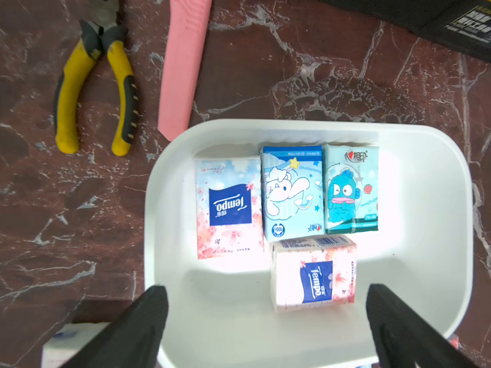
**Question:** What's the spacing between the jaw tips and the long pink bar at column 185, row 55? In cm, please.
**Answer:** 18.1 centimeters

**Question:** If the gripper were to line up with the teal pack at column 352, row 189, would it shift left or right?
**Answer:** right

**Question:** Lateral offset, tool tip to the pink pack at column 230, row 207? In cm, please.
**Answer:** left: 2.9 centimeters

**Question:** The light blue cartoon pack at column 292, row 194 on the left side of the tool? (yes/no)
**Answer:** no

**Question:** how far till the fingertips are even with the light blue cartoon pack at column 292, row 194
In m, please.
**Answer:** 0.095 meters

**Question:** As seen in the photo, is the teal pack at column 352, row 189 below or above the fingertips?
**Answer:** above

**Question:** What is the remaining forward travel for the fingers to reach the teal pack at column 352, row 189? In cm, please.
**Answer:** 10.5 centimeters

